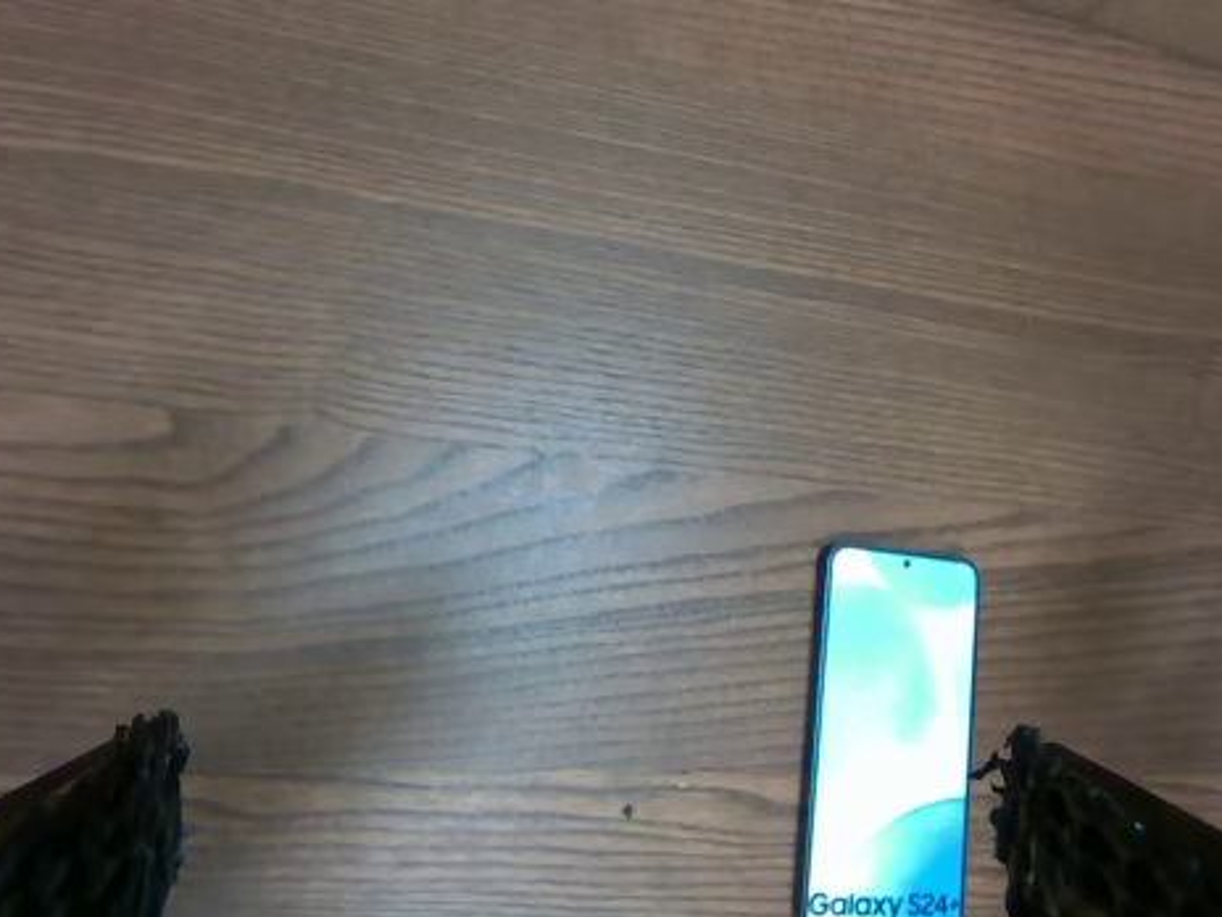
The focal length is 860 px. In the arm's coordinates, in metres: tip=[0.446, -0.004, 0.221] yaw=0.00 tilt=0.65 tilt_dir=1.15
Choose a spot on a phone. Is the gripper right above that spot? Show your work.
Phone: at (880, 894)
Where the gripper would land: (408, 645)
Offset right in the picture ≈ 0.190 m
Offset up in the picture ≈ -0.100 m
Picture right, in the arm's axes = (cos(yaw), sin(yaw)) = (cos(0.00), sin(0.00)) = (1.000, 0.000)
Picture up, in the arm's axes = (-sin(yaw), cos(yaw)) = (0.000, 1.000)
Move = offset right · picture right + offset up · picture up = 0.190 · (1.000, 0.000) + (-0.100) · (0.000, 1.000) = (0.190, -0.100) m
Goal = tip + move = (0.446, -0.004) + (0.190, -0.100) = (0.636, -0.104) m
Distance to move = √(0.190² + (-0.100)²) = 0.215 m
Lined up (within 0.02 m)? 0.215 ≥ 0.02, so no
